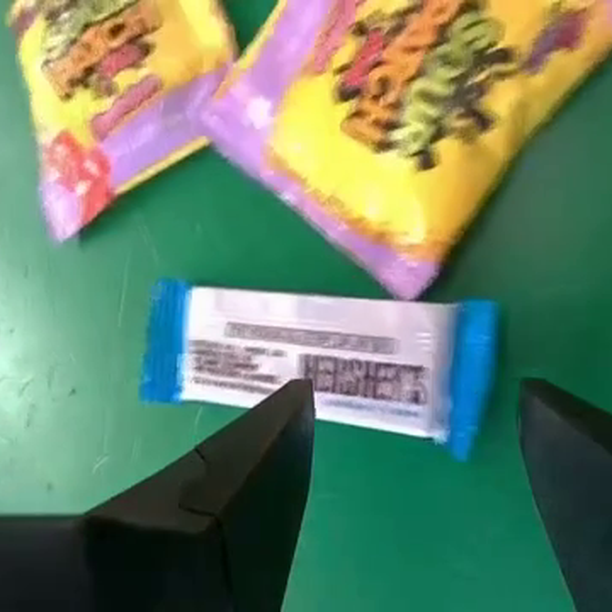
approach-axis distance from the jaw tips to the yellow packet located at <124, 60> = 0.07 m
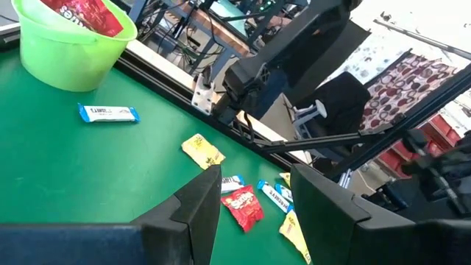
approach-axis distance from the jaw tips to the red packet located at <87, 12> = 0.28 m
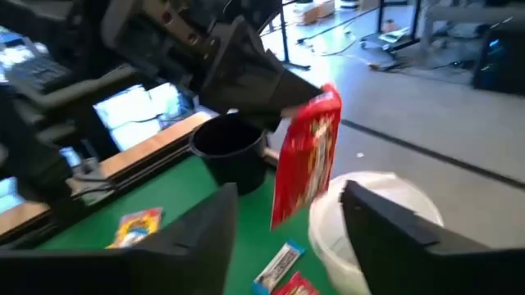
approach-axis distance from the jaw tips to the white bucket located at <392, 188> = 0.22 m
